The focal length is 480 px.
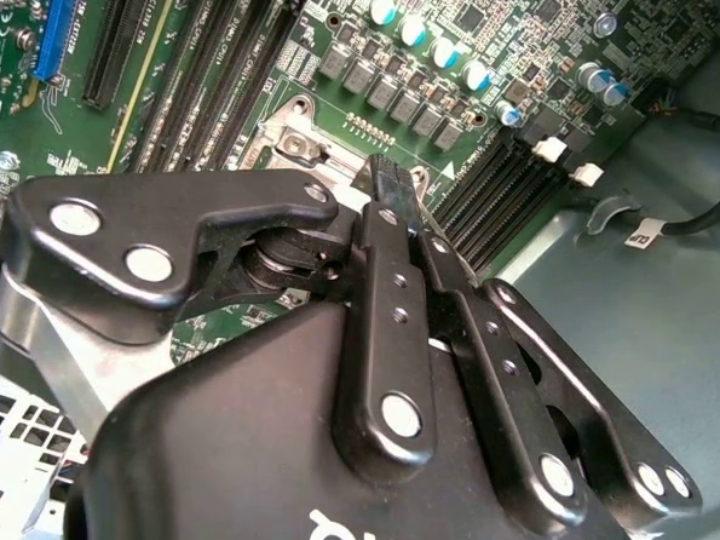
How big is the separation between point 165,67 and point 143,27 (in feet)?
0.058

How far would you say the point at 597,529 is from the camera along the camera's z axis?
7.7 centimetres

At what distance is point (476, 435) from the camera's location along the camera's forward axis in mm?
83

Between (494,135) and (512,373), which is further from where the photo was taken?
(494,135)

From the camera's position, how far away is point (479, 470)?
0.250 feet

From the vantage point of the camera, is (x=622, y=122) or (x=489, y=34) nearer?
(x=489, y=34)

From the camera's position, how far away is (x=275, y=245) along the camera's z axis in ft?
0.370

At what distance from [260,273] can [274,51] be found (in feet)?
0.333

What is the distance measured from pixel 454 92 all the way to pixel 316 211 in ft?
0.342

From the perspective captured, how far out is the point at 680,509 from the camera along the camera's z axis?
0.088 meters

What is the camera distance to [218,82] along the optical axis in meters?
0.178

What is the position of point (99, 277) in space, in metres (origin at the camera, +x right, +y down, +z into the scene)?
(-0.036, 0.001, 0.065)

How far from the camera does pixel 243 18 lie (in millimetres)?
165

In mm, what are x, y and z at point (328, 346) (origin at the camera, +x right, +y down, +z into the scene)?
(-5, 13, 83)

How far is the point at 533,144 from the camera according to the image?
7.05 inches

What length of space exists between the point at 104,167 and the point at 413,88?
132 mm

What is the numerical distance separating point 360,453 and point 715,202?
156 millimetres

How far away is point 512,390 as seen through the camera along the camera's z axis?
85 mm

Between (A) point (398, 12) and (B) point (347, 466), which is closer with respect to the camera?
(B) point (347, 466)

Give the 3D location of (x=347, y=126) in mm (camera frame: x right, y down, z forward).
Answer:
(-5, -58, 193)

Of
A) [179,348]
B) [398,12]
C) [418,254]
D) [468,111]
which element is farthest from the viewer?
[179,348]

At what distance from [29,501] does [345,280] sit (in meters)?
0.268

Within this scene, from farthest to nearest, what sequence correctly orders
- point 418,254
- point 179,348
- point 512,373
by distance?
point 179,348
point 418,254
point 512,373
